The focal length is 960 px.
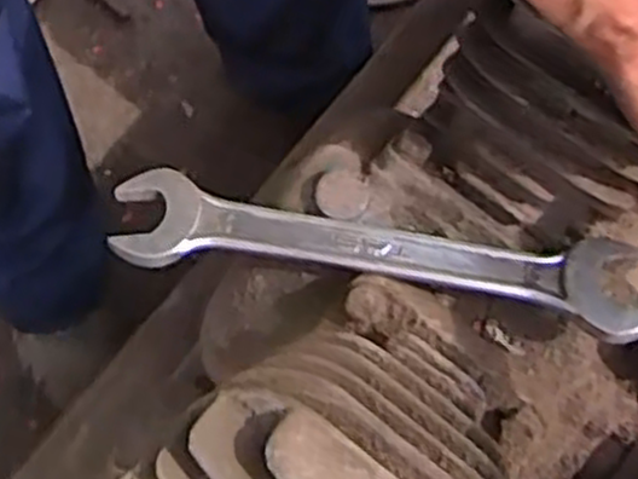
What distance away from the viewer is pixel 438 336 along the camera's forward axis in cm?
37.3

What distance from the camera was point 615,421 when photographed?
0.385 meters

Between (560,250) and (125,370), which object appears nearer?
(560,250)

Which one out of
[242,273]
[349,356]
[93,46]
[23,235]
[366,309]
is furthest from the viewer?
[93,46]

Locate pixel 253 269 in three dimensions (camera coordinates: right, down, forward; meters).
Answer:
(-0.029, 0.013, 0.419)

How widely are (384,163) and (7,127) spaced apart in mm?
478

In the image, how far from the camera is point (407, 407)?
0.328 meters

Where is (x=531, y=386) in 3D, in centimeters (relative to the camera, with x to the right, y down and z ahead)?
(8.1, 5.6, 37.3)

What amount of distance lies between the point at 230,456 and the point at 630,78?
0.550ft

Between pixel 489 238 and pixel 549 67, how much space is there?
0.073m

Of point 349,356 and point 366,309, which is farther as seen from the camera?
point 366,309

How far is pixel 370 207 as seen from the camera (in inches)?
15.53

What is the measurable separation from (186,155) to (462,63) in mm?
700

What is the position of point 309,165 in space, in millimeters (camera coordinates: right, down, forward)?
(-4, -32, 409)

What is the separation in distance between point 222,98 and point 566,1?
799 millimetres

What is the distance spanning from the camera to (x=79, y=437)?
0.663 metres

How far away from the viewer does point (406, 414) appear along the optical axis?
0.325 meters

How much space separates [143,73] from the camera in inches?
43.14

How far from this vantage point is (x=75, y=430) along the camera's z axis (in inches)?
26.36

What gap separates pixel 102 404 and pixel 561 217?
38.6 cm

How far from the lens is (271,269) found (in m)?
0.412

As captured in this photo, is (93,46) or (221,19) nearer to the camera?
(221,19)

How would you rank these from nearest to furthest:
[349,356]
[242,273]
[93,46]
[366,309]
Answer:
1. [349,356]
2. [366,309]
3. [242,273]
4. [93,46]
